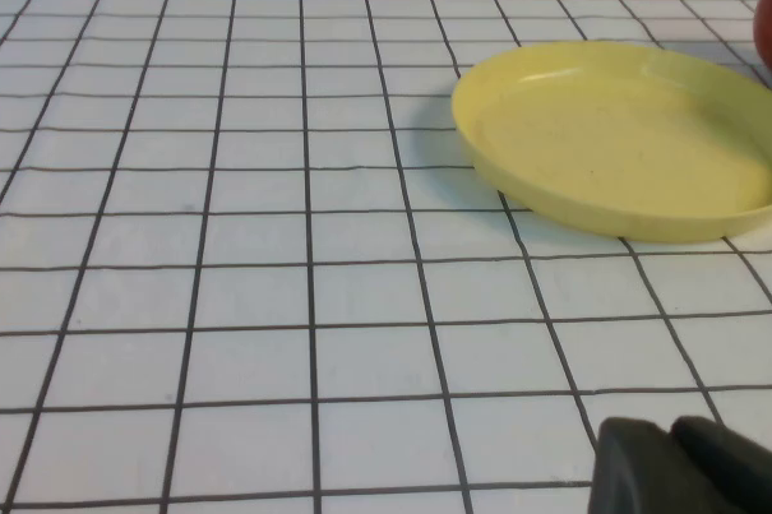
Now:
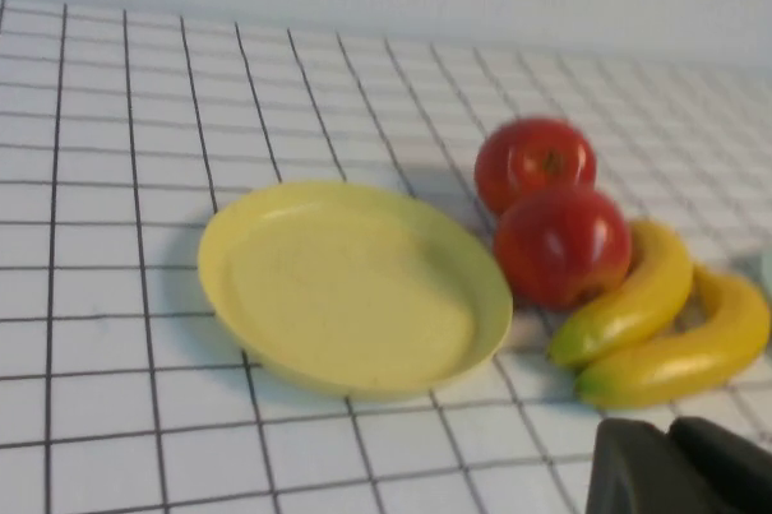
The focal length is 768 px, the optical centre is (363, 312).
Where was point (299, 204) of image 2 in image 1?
[551, 72]
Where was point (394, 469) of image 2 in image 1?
[692, 308]
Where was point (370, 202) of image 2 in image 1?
[632, 65]
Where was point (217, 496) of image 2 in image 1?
[486, 320]
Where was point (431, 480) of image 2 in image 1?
[739, 317]
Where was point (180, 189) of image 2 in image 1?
[424, 67]
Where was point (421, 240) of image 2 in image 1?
[695, 100]
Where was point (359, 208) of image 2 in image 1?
[619, 73]
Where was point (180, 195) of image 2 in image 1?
[424, 72]
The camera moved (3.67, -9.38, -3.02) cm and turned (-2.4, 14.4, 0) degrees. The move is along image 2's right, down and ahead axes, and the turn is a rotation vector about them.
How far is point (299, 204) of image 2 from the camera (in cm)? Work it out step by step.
Same point in image 1: (551, 72)
Lens distortion: small
Without the rotation = (551, 72) rotated by (2.4, -14.4, 0) degrees = (356, 44)
Disparity in y = 44 - 204 = -160 px
Pixels from centre = 44 - 312 = -268 px
Depth = (focal length × move down - pixels from centre × move ahead) / disparity = (768 × (-9.38) - (-268) × (-3.02)) / (-160) = (-7203.84 - 809.36) / (-160) = -8013.2 / (-160) = 50.1 cm
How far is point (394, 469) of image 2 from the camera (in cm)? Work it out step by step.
Same point in image 1: (692, 308)
Lens distortion: small
Without the rotation = (692, 308) rotated by (2.4, -14.4, 0) degrees = (482, 277)
Disparity in y = 277 - 469 = -192 px
Pixels from centre = 277 - 312 = -35 px
Depth = (focal length × move down - pixels from centre × move ahead) / disparity = (768 × (-9.38) - (-35) × (-3.02)) / (-192) = (-7203.84 - 105.7) / (-192) = -7309.54 / (-192) = 38.1 cm
